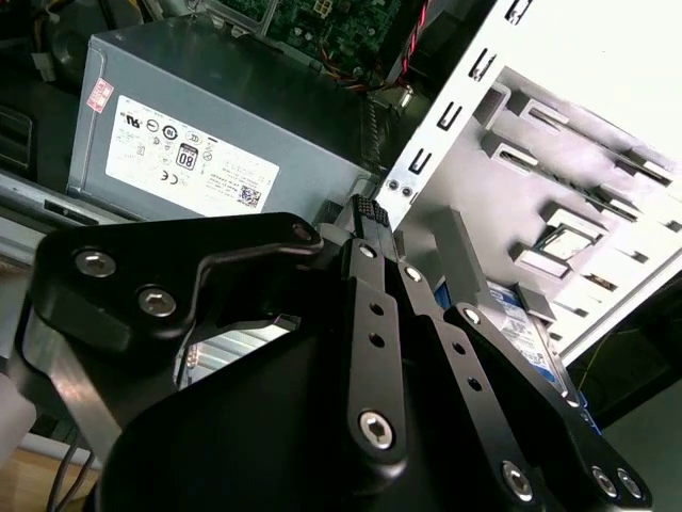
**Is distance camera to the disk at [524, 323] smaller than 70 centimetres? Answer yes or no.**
Yes

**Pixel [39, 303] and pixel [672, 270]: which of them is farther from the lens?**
Of pixel [39, 303] and pixel [672, 270], the one with the larger depth is pixel [672, 270].

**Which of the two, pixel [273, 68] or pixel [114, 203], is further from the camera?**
Between pixel [273, 68] and pixel [114, 203], the greater distance from the camera belongs to pixel [273, 68].

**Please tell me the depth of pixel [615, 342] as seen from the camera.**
Along the camera's viewing axis, pixel [615, 342] is 152.1 centimetres out.

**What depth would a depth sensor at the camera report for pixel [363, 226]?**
In this image, the depth of pixel [363, 226] is roughly 14.6 centimetres.

